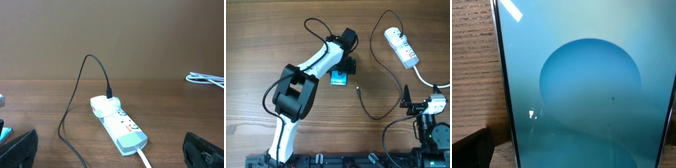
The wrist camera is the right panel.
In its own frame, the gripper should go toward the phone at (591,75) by 0 cm to the right and 3 cm up.
